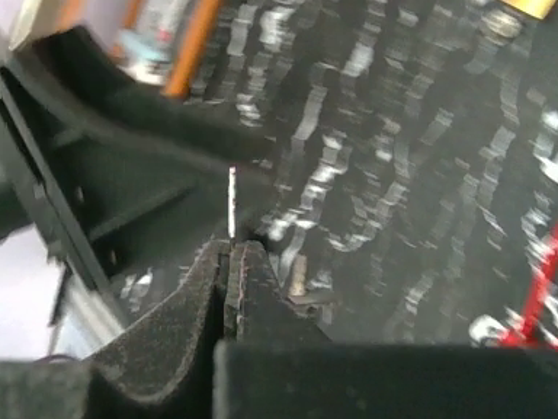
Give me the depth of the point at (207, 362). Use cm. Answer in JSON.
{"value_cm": 9.0}
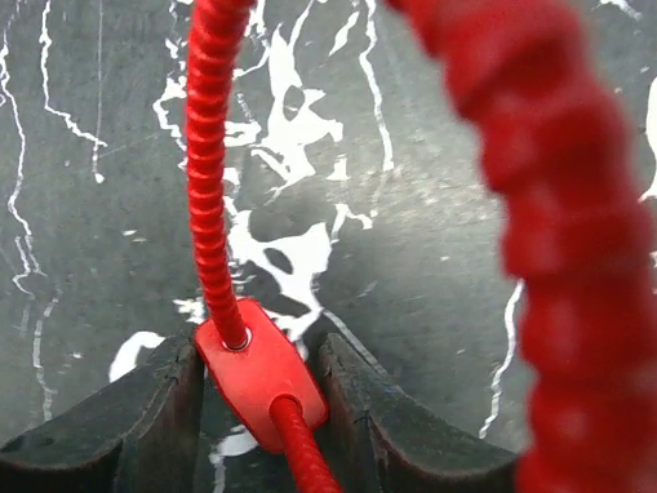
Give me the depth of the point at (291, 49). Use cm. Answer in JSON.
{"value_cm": 15.3}
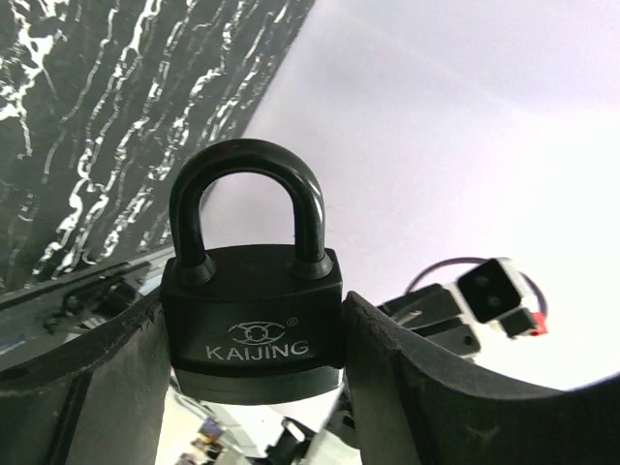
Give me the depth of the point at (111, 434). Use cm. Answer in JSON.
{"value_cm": 7.2}
